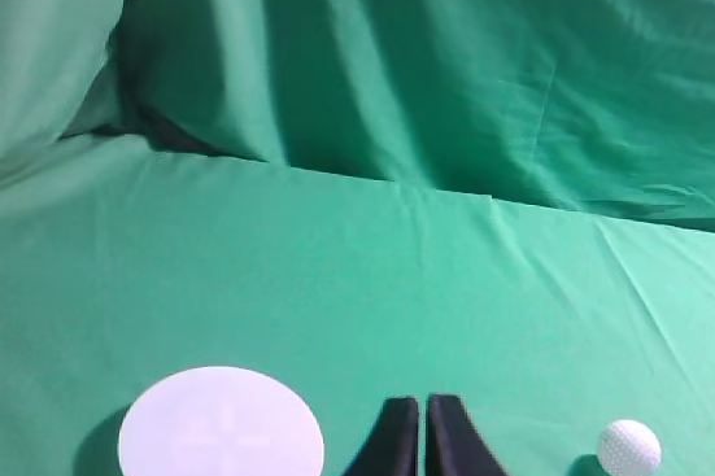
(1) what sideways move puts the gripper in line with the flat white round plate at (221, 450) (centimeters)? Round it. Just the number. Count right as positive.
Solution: -12
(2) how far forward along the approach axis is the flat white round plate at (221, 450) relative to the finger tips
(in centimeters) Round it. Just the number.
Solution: 21
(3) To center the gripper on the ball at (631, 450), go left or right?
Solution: right
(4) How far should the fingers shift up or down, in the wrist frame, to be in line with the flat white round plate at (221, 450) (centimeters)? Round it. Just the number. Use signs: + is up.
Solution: -16
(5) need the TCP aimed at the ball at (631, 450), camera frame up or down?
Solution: down
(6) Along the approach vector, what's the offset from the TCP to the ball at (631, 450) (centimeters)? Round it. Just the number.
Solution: 24
